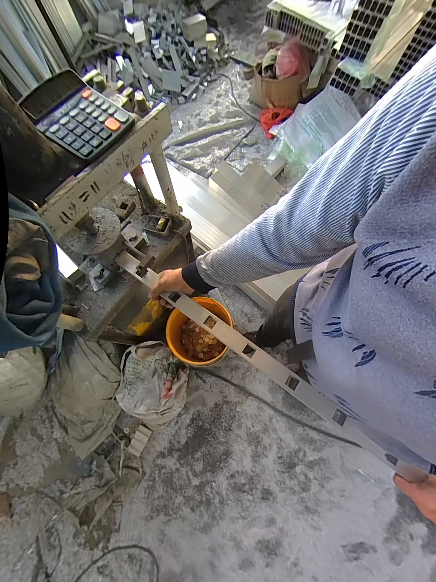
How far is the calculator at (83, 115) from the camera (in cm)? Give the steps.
Opposite edges: (35, 87), (112, 145)
Actual span ≈ 15.8 cm
Span in the image = √((112 − 35)² + (145 − 87)²) = 96 px
Focal length ≈ 220 px
Distance from the camera = focal length × actual span ÷ span in the image = 220 × 15.8 ÷ 96 = 36.2 cm
